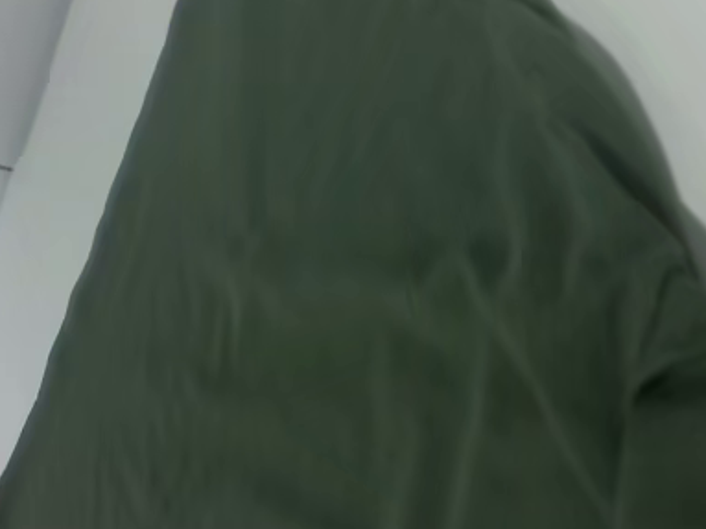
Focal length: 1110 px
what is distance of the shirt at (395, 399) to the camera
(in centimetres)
34.3 centimetres
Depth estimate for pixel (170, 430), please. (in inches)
20.2 inches
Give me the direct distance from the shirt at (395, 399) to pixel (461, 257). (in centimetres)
5.1 centimetres
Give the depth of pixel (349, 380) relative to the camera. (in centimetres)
37.2 centimetres
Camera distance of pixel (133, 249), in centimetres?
61.8 centimetres
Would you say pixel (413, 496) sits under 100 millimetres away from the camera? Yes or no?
No
